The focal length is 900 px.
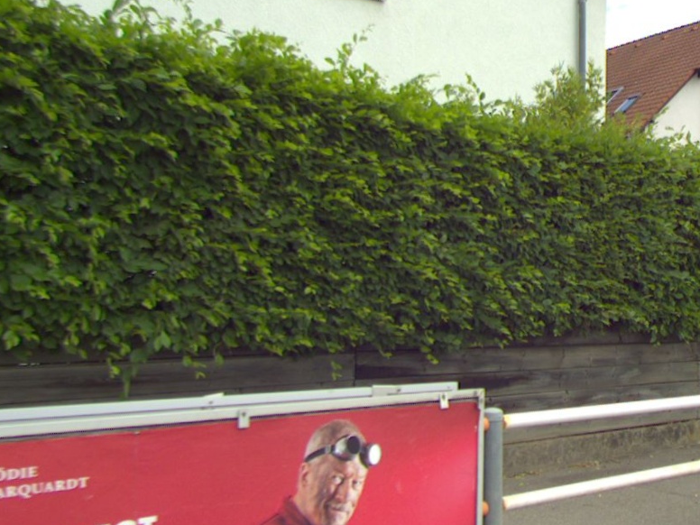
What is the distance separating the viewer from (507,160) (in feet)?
20.5

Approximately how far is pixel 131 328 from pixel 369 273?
144cm

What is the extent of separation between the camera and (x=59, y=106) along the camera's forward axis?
15.2ft

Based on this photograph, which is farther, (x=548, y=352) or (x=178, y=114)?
(x=548, y=352)

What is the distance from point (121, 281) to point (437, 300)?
2.01 meters

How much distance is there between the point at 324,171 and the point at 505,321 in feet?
6.08

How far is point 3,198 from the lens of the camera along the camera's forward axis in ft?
14.9

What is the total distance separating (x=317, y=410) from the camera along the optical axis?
5.84 m

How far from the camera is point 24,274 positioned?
4.56m

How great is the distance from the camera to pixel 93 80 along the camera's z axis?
4.73 metres

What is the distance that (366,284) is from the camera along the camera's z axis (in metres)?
5.67

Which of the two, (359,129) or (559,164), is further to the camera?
(559,164)

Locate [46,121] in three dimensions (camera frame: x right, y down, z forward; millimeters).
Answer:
(-1421, -643, 4630)

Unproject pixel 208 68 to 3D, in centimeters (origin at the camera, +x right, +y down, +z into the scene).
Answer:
(-73, -100, 502)

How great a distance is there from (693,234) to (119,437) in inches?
196

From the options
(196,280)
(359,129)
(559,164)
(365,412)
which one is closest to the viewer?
(196,280)

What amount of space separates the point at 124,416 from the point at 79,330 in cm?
51

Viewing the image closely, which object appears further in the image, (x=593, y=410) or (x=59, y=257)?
(x=593, y=410)

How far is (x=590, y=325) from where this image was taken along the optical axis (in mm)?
7259

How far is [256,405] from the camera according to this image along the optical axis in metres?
5.62

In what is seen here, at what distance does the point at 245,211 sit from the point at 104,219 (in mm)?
735

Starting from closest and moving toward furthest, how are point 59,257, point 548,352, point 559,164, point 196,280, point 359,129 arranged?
1. point 59,257
2. point 196,280
3. point 359,129
4. point 559,164
5. point 548,352

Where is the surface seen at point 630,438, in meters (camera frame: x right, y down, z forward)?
(2.43, 1.48, 7.47)
